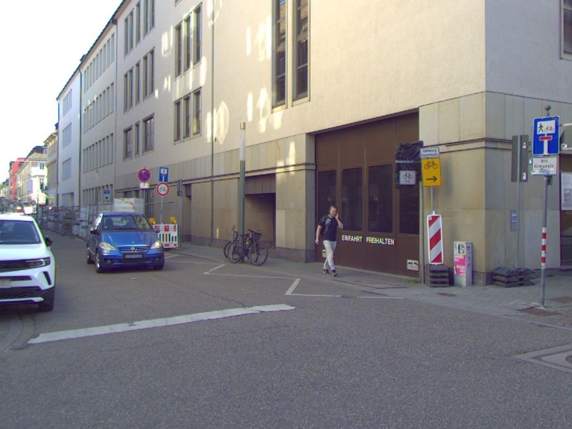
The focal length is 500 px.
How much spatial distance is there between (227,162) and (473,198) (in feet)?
39.9

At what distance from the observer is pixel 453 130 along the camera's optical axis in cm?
1153

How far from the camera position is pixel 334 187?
15.9 m

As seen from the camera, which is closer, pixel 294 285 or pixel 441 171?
pixel 294 285

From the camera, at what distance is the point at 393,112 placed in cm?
1372

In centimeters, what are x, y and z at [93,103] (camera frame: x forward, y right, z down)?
(4543, -1801, -994)

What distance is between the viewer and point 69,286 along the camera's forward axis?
1019 cm

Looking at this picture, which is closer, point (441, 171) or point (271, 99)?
point (441, 171)

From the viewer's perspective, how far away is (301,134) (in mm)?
16593

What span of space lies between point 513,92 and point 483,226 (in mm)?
2994

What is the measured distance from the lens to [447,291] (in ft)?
33.0

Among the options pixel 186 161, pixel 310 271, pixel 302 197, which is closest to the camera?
pixel 310 271

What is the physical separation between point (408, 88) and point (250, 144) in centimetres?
820

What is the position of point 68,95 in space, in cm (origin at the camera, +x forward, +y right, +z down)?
(5825, -2618, -1375)

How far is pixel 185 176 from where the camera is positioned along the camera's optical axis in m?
25.5

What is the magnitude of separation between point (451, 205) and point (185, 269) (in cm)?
671

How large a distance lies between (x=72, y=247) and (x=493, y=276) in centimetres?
1595

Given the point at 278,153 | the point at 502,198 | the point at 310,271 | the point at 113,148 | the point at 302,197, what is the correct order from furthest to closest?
the point at 113,148 > the point at 278,153 > the point at 302,197 > the point at 310,271 > the point at 502,198

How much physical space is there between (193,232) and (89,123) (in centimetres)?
2806

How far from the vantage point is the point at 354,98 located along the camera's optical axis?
1430 centimetres

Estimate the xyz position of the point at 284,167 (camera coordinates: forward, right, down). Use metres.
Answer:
(17.48, -0.06, -1.58)

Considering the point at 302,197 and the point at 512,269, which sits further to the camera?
the point at 302,197

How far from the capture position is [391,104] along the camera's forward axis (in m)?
13.1
